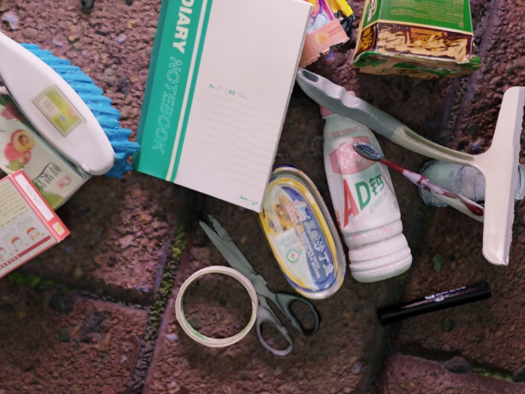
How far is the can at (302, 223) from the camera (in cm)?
74.0
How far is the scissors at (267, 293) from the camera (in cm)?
75.9
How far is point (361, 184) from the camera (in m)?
0.706
